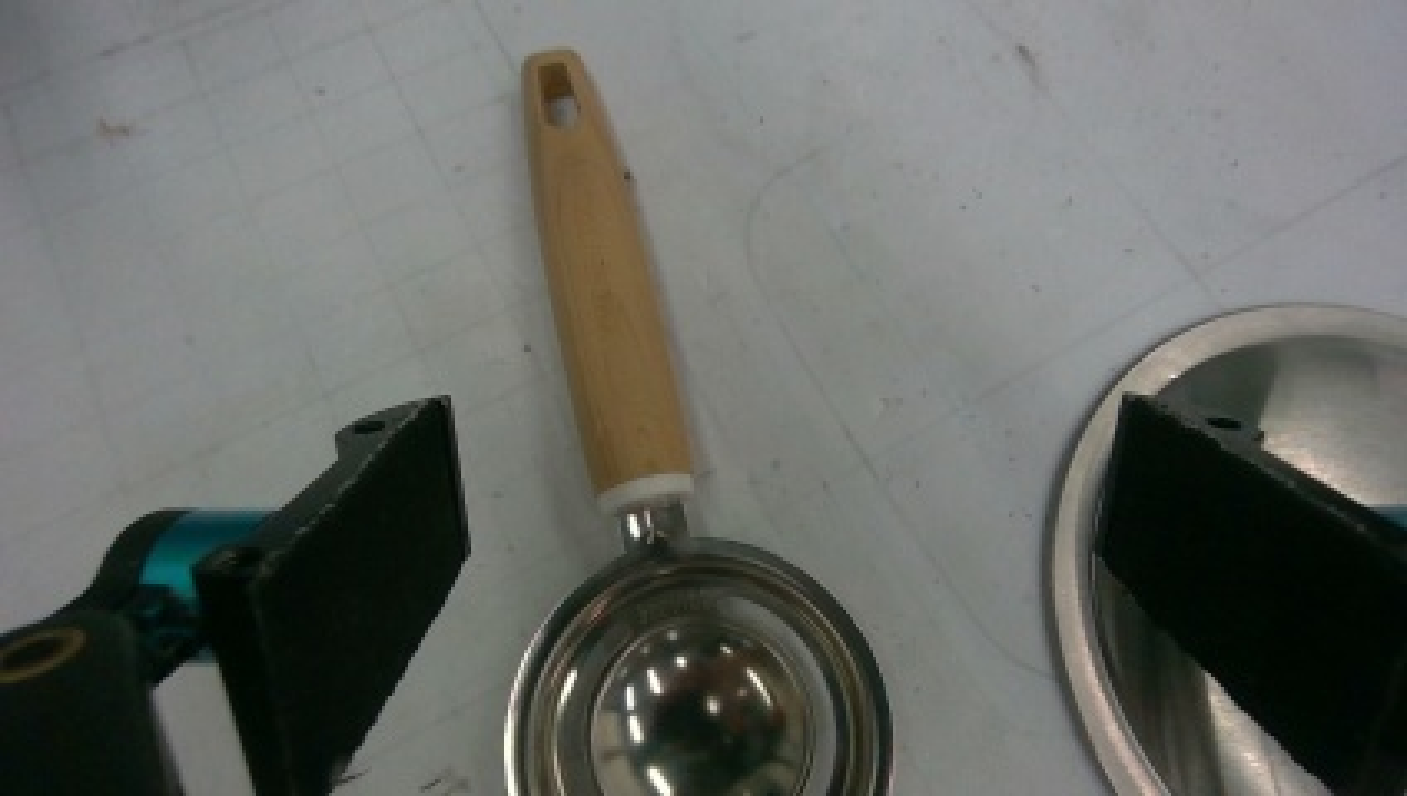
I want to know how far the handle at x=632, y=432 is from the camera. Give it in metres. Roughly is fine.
0.15 m
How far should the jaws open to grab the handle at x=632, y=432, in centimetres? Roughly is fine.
2 cm
